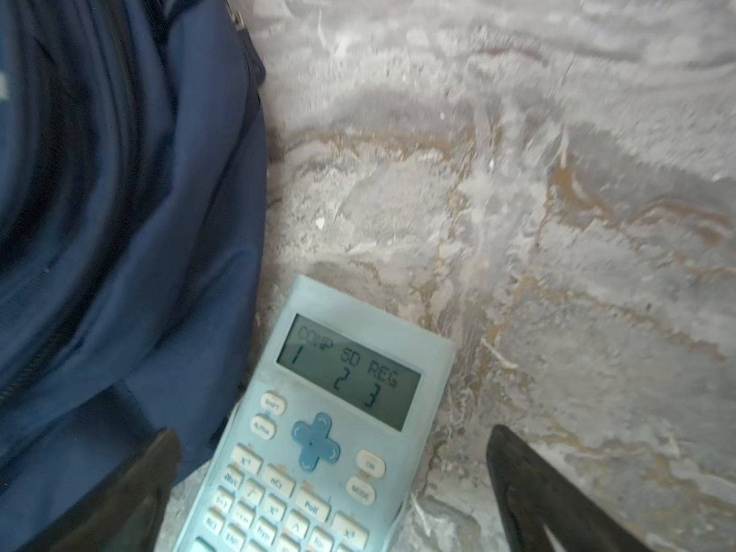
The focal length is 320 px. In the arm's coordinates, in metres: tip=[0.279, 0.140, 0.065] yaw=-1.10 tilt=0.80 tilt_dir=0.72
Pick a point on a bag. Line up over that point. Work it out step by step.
Bag: at (46, 231)
Where the gripper would land: (352, 420)
Gap right in the image ≈ -0.077 m
Gap up in the image ≈ 0.057 m
Image right, in the arm's axes = (cos(yaw), sin(yaw)) = (cos(-1.10), sin(-1.10)) = (0.454, -0.891)
Image up, in the arm's axes = (-sin(yaw), cos(yaw)) = (0.891, 0.454)
Move = gap right * image right + gap up * image up = -0.077 * (0.454, -0.891) + 0.057 * (0.891, 0.454) = (0.016, 0.094) m
Target = tip + move = (0.279, 0.140) + (0.016, 0.094) = (0.295, 0.234) m
Length of the move = sqrt(0.016^2 + 0.094^2) = 0.095 m
Lined up to begin with (within 0.02 m)? 0.095 >= 0.02, so no
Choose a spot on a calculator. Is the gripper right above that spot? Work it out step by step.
Calculator: at (326, 427)
Where the gripper would land: (352, 420)
Gap right in the image ≈ -0.010 m
Gap up in the image ≈ -0.003 m
Image right, in the arm's axes = (cos(yaw), sin(yaw)) = (cos(-1.10), sin(-1.10)) = (0.454, -0.891)
Image up, in the arm's axes = (-sin(yaw), cos(yaw)) = (0.891, 0.454)
Move = gap right * image right + gap up * image up = -0.010 * (0.454, -0.891) + (-0.003) * (0.891, 0.454) = (-0.007, 0.008) m
Target = tip + move = (0.279, 0.140) + (-0.007, 0.008) = (0.272, 0.148) m
Length of the move = sqrt((-0.007)^2 + 0.008^2) = 0.011 m
Lined up (within 0.02 m)? 0.011 < 0.02, so yes
